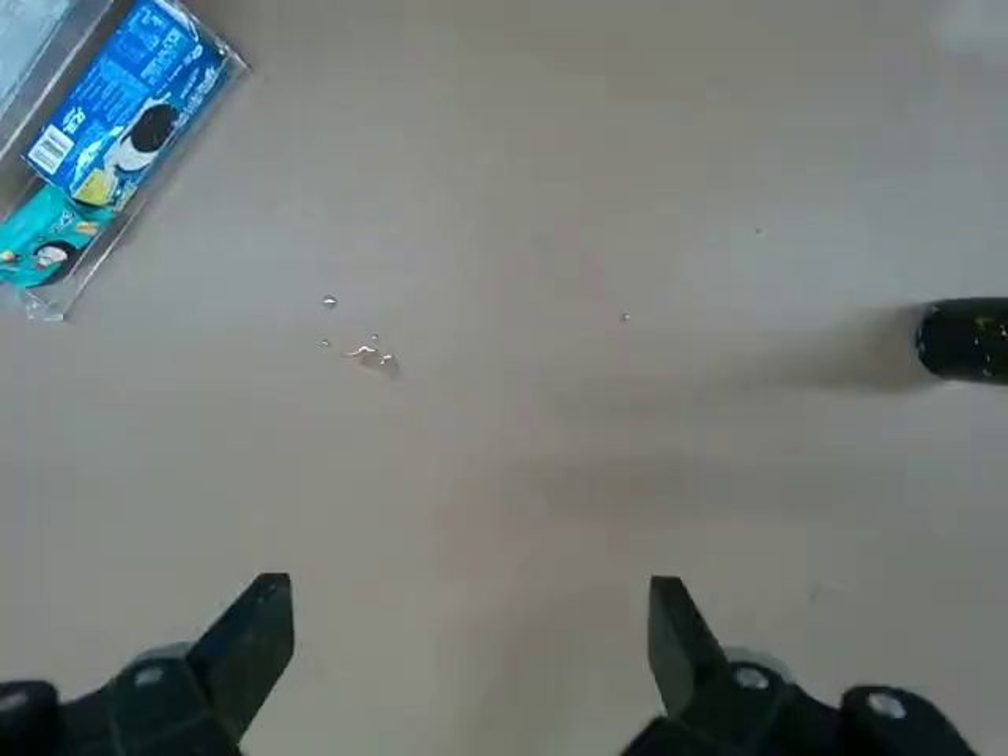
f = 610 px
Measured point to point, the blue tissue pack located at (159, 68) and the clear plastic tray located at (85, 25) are 0.072 metres apart.
